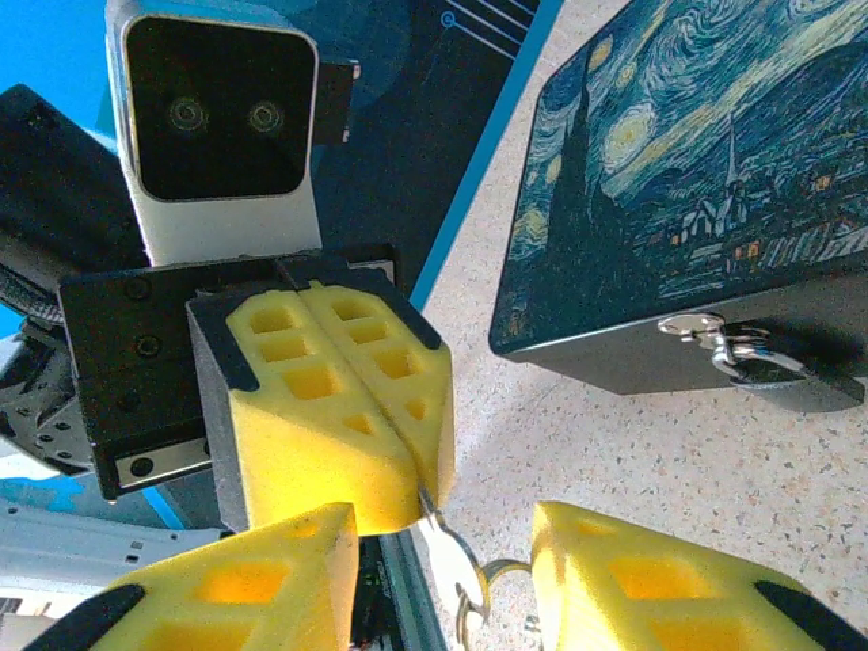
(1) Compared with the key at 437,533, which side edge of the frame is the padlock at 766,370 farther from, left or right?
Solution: left
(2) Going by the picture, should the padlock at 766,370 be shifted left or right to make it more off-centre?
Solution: right
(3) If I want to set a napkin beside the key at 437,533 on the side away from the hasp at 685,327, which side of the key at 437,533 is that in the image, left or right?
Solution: left
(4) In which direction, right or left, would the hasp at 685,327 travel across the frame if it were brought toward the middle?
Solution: left
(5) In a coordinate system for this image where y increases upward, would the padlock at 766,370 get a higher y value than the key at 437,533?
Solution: yes
